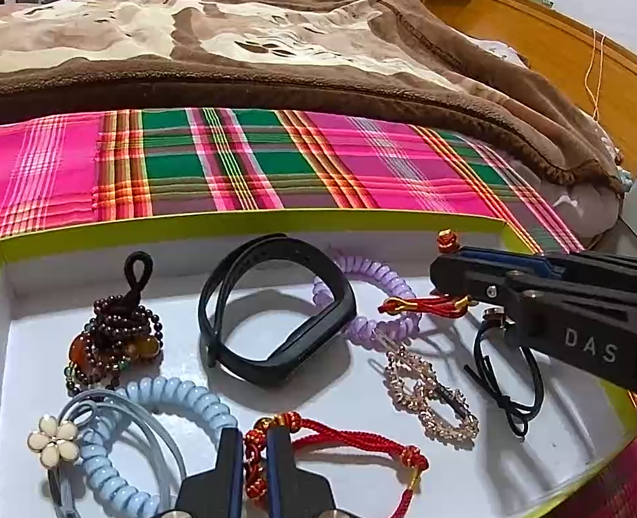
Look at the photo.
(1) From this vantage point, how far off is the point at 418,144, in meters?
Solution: Estimated at 0.378 meters.
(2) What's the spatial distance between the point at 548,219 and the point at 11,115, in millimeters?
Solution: Looks like 561 millimeters.
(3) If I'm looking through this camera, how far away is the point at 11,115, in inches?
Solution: Looks like 13.8 inches.
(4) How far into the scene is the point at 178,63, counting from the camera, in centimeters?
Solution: About 43.4 centimeters from the camera.
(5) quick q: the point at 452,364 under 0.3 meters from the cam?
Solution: Yes
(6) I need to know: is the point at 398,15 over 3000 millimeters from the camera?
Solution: No
